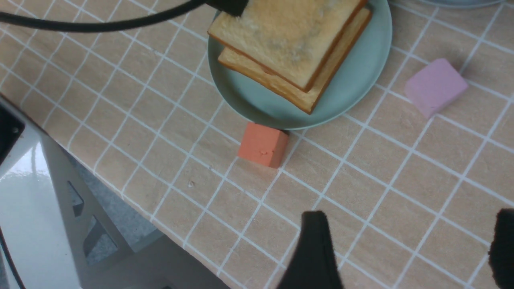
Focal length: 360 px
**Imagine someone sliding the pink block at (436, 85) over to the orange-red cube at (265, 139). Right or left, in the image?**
left

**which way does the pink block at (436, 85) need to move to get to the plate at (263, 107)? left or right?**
left

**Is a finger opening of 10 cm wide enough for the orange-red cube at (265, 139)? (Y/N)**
Y

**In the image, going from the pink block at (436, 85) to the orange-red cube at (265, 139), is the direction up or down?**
down

